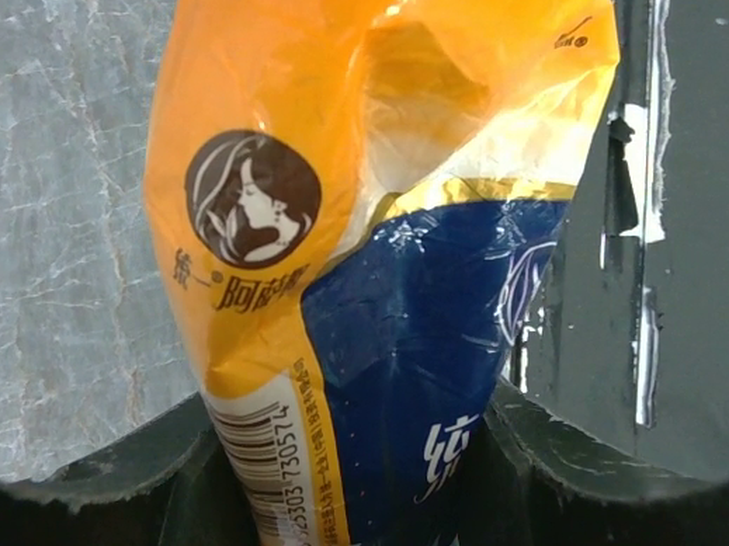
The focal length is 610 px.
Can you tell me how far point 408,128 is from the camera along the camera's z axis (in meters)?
0.070

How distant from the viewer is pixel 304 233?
0.227 ft

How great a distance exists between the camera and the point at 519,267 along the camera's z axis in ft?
0.268

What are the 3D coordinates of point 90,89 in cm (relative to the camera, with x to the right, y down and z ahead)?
(-14.0, -9.4, 30.9)

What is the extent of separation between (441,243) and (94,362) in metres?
0.276

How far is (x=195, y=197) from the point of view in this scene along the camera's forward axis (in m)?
0.069

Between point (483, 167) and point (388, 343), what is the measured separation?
0.082ft

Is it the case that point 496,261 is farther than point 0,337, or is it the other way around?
point 0,337

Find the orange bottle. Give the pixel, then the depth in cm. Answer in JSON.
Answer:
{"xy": [367, 218], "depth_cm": 7.2}

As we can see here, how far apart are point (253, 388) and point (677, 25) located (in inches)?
13.02

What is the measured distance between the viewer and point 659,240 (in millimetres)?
310

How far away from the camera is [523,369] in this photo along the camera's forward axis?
0.309 m

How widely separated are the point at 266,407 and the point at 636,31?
31.9cm

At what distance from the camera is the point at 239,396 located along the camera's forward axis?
0.077m

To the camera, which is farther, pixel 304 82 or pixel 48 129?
pixel 48 129

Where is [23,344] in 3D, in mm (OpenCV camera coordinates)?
(-171, 36, 304)

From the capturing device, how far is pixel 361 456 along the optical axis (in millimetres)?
82
